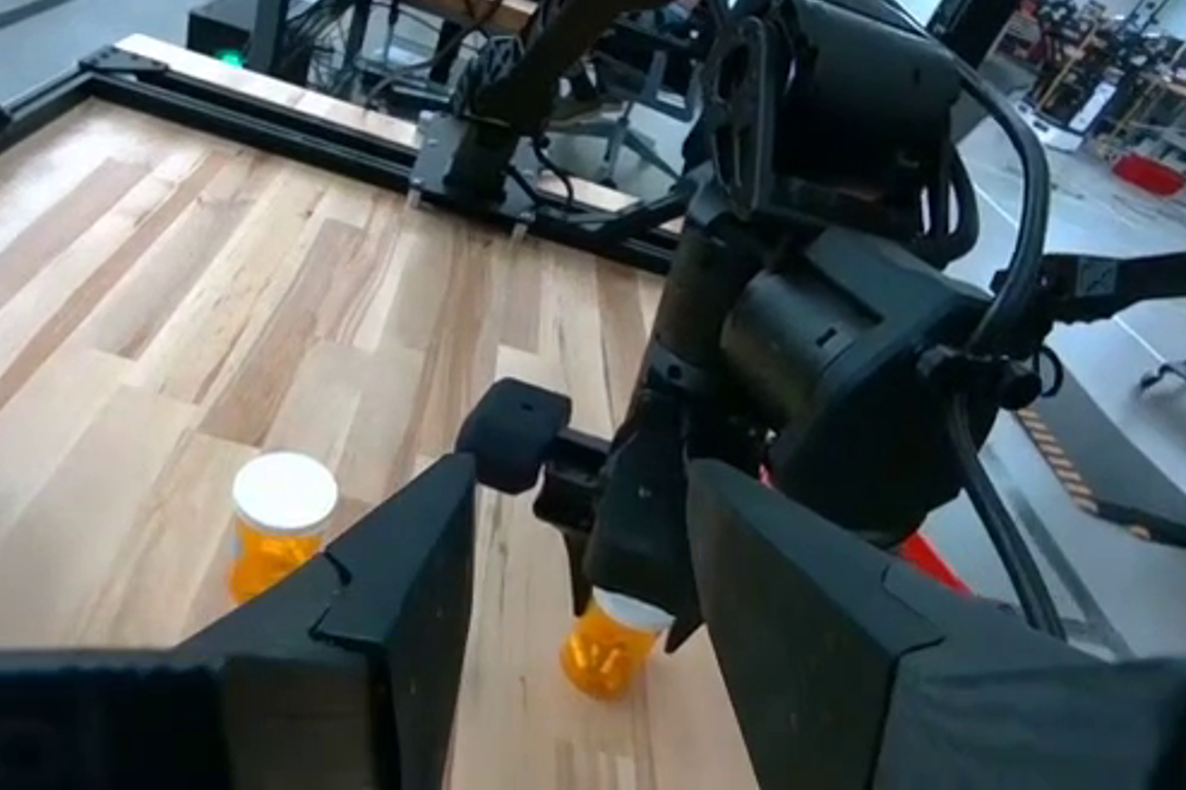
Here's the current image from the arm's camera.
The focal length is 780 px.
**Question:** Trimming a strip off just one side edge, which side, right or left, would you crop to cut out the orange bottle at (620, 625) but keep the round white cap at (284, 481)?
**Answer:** Right.

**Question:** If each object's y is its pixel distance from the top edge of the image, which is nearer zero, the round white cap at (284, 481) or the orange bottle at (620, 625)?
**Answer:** The round white cap.

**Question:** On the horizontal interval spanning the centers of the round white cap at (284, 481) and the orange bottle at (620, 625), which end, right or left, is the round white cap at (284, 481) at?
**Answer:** Left.

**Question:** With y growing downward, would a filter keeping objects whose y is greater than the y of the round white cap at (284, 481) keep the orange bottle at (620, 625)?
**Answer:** Yes.

